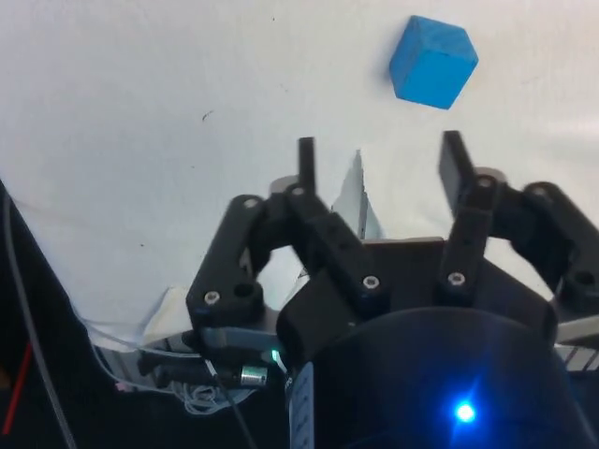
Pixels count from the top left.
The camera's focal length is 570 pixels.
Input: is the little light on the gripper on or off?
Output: on, glowing blue
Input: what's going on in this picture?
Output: a black robot gripper hovers over a white surface with a blue cube on it, with some cables off to the lower left.
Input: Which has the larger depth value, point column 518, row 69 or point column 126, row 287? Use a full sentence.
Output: In terms of distance to the camera, between point column 518, row 69 and point column 126, row 287 the larger belongs to point column 126, row 287.
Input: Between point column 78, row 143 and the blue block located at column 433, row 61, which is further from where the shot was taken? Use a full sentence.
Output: In this photo, of the blue block located at column 433, row 61 and point column 78, row 143, the more distant one is point column 78, row 143.
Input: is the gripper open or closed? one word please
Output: open
